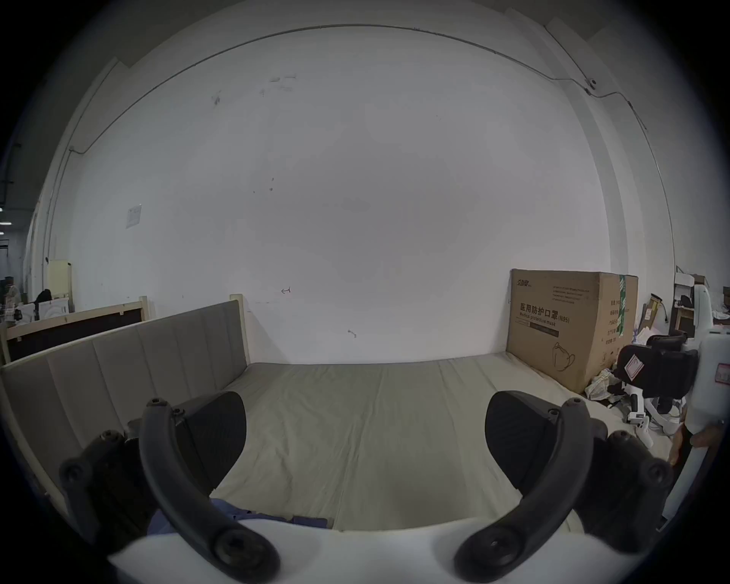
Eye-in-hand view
point 316,351 to point 402,378 depth separation: 17.7 cm
range to point 330,296: 105.3 cm
point 505,343 depth: 110.8 cm
point 377,159 range from camera: 98.0 cm
estimated depth of point 224,360: 79.5 cm
point 345,274 depth value: 104.4 cm
